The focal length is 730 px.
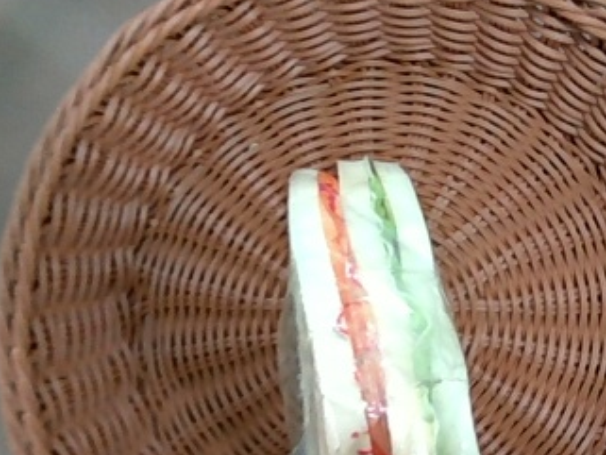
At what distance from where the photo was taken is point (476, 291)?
304 millimetres

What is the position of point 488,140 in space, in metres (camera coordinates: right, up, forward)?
(0.079, 0.037, 0.308)

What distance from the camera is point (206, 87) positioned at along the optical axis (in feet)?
1.020

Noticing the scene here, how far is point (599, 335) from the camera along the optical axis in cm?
29.7

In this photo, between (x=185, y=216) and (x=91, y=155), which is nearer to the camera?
(x=91, y=155)

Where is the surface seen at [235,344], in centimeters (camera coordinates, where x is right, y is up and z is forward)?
(-2.8, -5.0, 31.5)

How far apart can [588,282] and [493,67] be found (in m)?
0.099

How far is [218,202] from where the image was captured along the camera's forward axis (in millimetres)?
321

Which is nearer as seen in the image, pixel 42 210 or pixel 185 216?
pixel 42 210

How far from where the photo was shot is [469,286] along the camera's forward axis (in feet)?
0.995

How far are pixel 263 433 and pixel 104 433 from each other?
64 millimetres

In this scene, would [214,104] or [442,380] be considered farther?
[214,104]

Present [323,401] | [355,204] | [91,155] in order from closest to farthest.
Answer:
1. [323,401]
2. [355,204]
3. [91,155]

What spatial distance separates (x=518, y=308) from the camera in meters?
0.301

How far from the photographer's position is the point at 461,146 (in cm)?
30.9

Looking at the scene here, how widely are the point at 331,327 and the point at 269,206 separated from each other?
0.304ft

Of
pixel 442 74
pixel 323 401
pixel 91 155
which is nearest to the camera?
pixel 323 401

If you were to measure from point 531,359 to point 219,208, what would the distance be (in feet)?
0.485

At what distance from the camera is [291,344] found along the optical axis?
0.914 feet

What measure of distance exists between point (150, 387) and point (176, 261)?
56mm

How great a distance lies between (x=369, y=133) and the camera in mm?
312

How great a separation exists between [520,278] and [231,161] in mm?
133

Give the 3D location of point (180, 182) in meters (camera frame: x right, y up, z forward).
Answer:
(-0.052, 0.019, 0.325)
